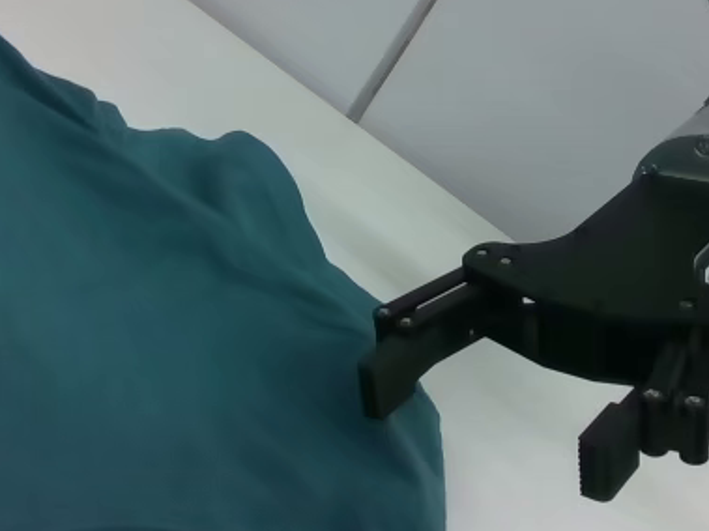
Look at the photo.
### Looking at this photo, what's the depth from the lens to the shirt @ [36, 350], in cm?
38.3

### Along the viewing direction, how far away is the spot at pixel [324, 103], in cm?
84.5

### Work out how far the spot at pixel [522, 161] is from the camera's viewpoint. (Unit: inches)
32.8

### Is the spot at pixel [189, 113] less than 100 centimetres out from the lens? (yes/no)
yes

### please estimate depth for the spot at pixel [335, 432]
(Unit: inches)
17.4

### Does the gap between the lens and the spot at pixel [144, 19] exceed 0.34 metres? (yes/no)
yes

